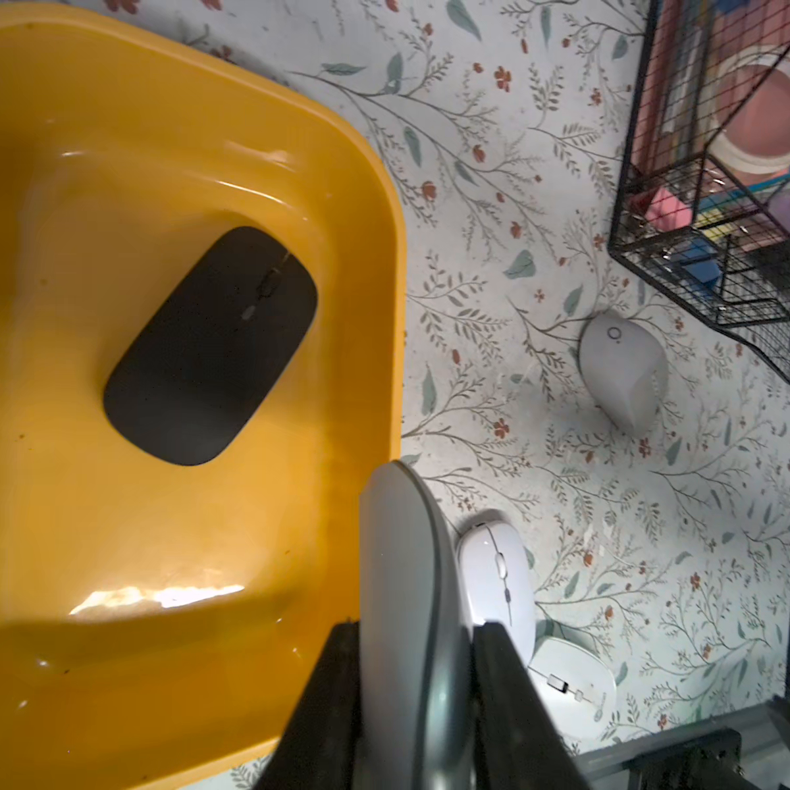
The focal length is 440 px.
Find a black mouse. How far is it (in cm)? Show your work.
Location: (196, 374)
Edges: (139, 447), (290, 253)
Apparent size = sqrt((290 - 139)^2 + (447 - 253)^2) = 246 px
Actual size: about 10.7 cm
Depth = focal length * actual size / apparent size = 440 * 10.7 / 246 = 19.1 cm
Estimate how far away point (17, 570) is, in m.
0.18
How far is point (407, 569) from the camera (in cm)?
8.2
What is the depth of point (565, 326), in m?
0.35
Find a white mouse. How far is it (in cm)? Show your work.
Location: (621, 352)
Edges: (579, 349), (664, 397)
Apparent size = sqrt((664 - 579)^2 + (397 - 349)^2) = 98 px
Actual size: about 7.9 cm
Depth = focal length * actual size / apparent size = 440 * 7.9 / 98 = 35.5 cm
